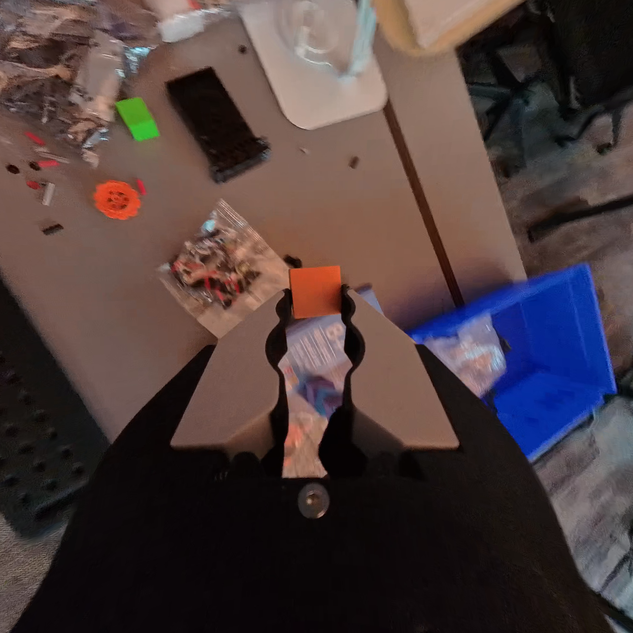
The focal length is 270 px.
### depth from camera for the surface at column 518, row 330
A) 486 mm
B) 231 mm
A)

### How much distance separates the camera from the surface at column 538, row 170?
A) 561 mm
B) 1547 mm
C) 787 mm
D) 1103 mm
B)

### Does the surface at column 575, row 434 appear deeper in the image than the surface at column 417, row 429?
A) No
B) Yes
B)

### How far apart, point to point, are the surface at column 538, row 170 and the surface at column 575, row 434?
A) 2418 mm
B) 1623 mm
B)

### Is the surface at column 325, row 149 less than 230 mm away from where the picture was taken?
A) Yes
B) No
B)

### Find the depth of the surface at column 50, row 362.
A) 505 mm
B) 263 mm
C) 971 mm
D) 137 mm
B)

